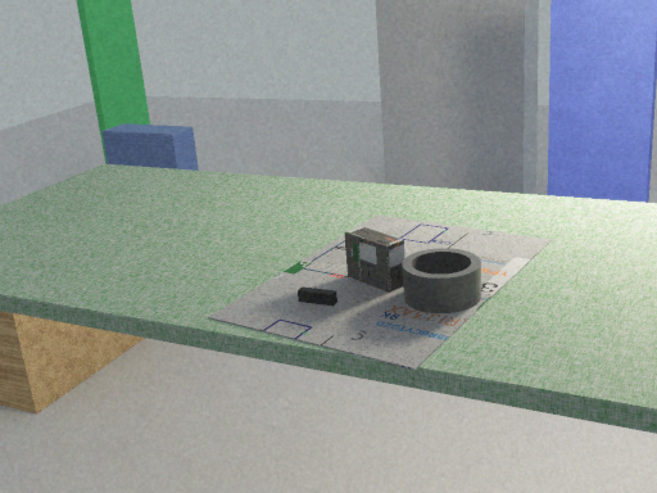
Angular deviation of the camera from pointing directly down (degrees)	69
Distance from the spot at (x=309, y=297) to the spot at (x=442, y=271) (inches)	7.1
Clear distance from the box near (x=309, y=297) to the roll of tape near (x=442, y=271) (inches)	3.4
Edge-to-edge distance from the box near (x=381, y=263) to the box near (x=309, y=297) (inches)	2.5
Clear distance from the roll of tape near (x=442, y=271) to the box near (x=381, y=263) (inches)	0.4
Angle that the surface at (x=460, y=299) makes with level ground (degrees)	90
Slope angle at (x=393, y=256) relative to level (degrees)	89
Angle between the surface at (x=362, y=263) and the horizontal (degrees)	90
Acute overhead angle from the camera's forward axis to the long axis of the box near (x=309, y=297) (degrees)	64
